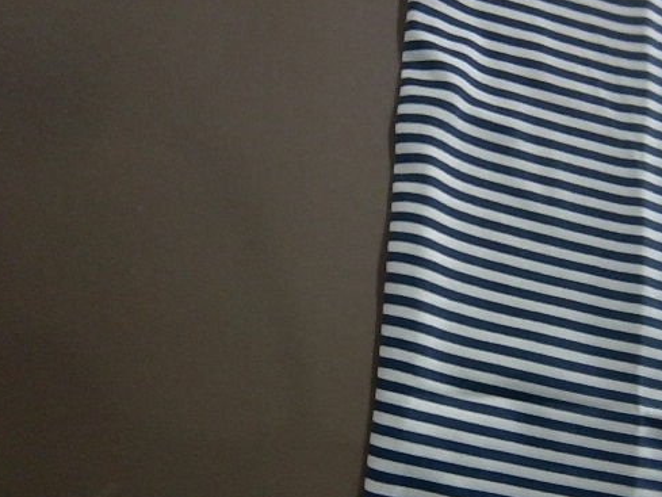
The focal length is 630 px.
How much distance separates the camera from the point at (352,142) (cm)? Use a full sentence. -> Measured from the camera, the point at (352,142) is 19.6 centimetres away.
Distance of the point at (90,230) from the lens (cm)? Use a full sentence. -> The distance between the camera and the point at (90,230) comes out to 18.4 centimetres.
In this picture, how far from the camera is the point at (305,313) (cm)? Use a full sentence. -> In camera coordinates, the point at (305,313) has a depth of 18.5 centimetres.
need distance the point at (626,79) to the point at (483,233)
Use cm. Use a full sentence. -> Taking depth into account, the point at (626,79) and the point at (483,233) are 7.7 centimetres apart.
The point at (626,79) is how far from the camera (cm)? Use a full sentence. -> Looking through the camera, the point at (626,79) is about 21.2 centimetres away.
